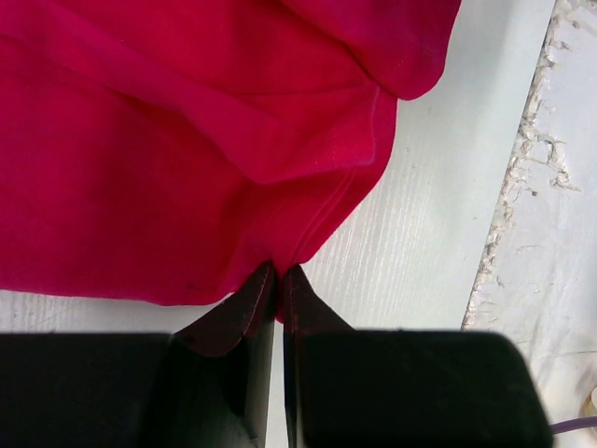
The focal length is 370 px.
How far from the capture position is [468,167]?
0.225 metres

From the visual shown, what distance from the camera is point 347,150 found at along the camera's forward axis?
6.42 inches

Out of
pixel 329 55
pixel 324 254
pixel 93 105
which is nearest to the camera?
pixel 93 105

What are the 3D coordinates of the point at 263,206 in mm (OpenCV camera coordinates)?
(-14, -10, 159)

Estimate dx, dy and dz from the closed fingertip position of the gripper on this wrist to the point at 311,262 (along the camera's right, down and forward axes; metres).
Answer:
(0.014, 0.000, 0.041)

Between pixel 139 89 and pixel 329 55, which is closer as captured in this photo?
pixel 139 89

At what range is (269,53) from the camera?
154 mm

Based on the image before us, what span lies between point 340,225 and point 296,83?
0.226ft

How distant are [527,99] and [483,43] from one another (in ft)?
0.178

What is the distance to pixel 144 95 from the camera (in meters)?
0.137

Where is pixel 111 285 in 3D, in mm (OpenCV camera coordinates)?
(-76, 23, 150)

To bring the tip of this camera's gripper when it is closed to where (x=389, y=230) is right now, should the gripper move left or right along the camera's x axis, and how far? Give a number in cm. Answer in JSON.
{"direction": "right", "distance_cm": 6.0}

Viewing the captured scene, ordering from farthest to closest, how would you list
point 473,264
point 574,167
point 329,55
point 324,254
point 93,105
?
point 574,167 > point 473,264 > point 324,254 > point 329,55 > point 93,105

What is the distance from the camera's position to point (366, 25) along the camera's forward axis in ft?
0.515

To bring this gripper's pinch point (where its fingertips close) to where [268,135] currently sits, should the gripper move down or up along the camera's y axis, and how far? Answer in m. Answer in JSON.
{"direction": "up", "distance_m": 0.057}

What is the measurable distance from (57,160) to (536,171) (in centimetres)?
28.5

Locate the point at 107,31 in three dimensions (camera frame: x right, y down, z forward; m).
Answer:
(-0.066, -0.070, 0.127)

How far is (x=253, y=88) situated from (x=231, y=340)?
0.115m

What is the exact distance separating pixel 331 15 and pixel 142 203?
11.0 centimetres

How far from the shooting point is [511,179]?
24.4 centimetres

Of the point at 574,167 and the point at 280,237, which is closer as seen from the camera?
the point at 280,237

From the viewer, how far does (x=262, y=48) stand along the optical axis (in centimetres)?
15.3

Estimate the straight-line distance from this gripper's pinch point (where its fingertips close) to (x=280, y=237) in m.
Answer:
0.014

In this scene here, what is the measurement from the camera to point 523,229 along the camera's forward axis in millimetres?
262

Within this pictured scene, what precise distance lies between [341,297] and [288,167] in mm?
85

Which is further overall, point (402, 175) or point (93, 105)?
point (402, 175)

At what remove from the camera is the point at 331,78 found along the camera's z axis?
16.6 centimetres
